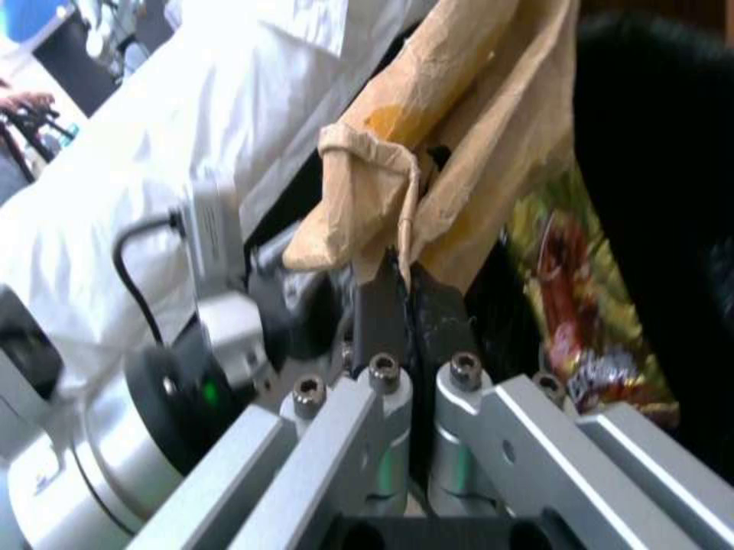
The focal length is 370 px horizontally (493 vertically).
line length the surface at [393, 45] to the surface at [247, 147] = 311 millimetres
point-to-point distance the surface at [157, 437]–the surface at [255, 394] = 50 millimetres
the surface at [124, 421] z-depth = 187 millimetres
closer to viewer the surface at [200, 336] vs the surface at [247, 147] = The surface at [200, 336]
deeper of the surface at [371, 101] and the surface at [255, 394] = The surface at [255, 394]
